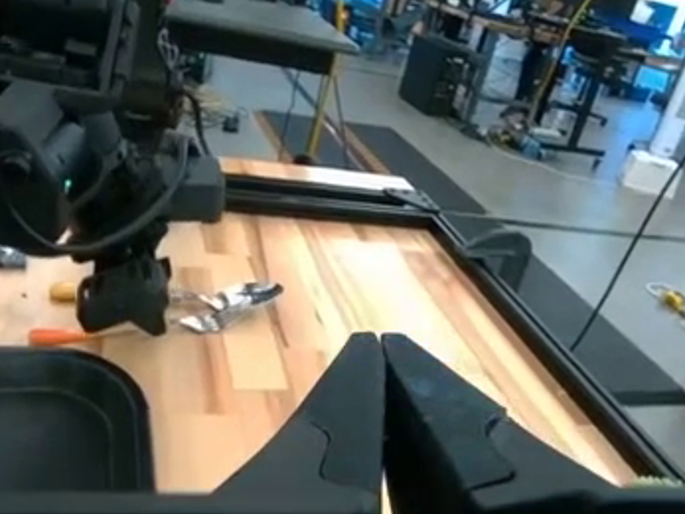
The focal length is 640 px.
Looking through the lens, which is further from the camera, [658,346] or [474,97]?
[474,97]

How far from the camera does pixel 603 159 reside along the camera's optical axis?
15.122 ft

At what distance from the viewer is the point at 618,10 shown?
13.050 feet

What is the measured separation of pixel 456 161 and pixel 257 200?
135.09 inches

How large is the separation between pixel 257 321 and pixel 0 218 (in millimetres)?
261

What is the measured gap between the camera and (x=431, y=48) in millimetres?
4687

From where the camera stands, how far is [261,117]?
358.8 centimetres

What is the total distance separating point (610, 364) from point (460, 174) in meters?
1.758

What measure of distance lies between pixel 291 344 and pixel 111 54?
0.903 feet

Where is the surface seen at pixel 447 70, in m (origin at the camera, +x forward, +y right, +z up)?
(4.663, 0.758, 1.362)

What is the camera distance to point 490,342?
60.8 cm

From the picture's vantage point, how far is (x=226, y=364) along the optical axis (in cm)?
48.9

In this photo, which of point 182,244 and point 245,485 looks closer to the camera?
point 245,485

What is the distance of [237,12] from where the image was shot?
3.820 feet

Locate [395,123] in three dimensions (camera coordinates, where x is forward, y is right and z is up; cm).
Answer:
(455.0, 37.3, 94.9)

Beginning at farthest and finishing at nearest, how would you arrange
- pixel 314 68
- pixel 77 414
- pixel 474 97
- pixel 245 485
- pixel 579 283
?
pixel 474 97 → pixel 579 283 → pixel 314 68 → pixel 77 414 → pixel 245 485

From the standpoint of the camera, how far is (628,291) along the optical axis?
113.97 inches

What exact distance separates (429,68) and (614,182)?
1.547 meters

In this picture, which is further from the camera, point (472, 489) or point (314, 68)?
point (314, 68)

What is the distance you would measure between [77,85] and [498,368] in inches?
16.18

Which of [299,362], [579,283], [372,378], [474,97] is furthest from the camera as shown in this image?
[474,97]

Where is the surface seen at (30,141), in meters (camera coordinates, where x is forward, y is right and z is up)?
(0.311, -0.156, 0.058)

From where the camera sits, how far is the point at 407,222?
81.3 centimetres
